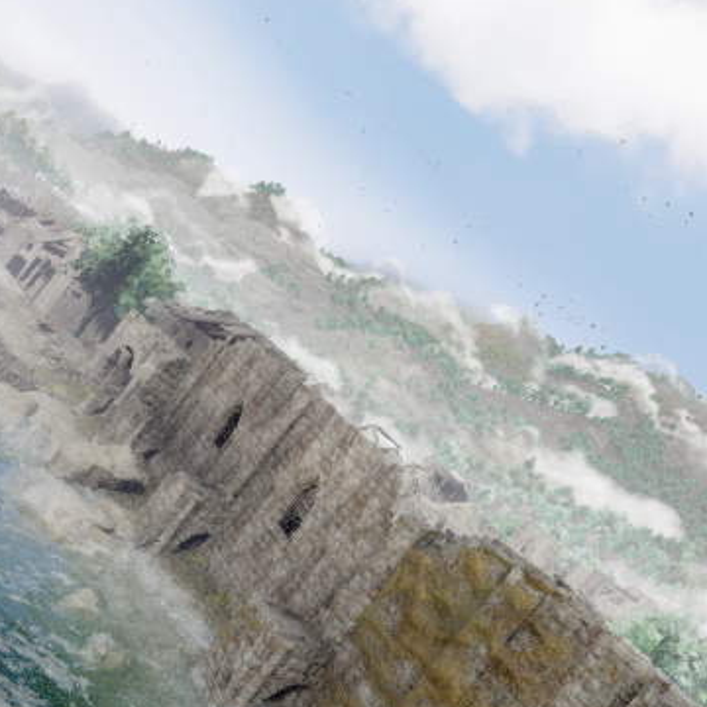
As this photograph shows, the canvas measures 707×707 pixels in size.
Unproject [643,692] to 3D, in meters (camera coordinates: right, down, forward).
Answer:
(7.59, 8.97, 16.20)

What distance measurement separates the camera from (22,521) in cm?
2388

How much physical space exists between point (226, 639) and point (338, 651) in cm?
418

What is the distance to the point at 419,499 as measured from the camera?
3020 inches

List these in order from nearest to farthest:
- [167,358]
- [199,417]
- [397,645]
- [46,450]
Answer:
[397,645], [46,450], [199,417], [167,358]

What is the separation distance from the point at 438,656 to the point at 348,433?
10935 millimetres

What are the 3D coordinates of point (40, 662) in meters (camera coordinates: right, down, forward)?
(-9.59, 9.47, 17.46)

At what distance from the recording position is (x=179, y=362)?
4145cm

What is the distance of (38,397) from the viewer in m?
36.8

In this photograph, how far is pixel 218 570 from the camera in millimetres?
27920

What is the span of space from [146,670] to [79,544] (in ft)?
23.6

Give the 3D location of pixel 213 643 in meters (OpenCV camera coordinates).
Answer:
(-5.14, 10.61, 21.44)

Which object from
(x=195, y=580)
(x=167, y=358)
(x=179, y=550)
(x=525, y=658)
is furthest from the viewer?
(x=167, y=358)

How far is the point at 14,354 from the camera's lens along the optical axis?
42.9 meters

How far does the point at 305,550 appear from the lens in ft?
84.2

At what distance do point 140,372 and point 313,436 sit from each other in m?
17.1

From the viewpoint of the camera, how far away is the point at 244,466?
30445mm

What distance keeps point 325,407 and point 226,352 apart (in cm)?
1009

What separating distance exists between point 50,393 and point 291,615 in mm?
25316

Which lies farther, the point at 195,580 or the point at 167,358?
the point at 167,358

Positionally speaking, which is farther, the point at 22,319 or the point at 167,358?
the point at 22,319

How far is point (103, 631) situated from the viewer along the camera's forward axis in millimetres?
19848

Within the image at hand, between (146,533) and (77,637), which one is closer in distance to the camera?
(77,637)
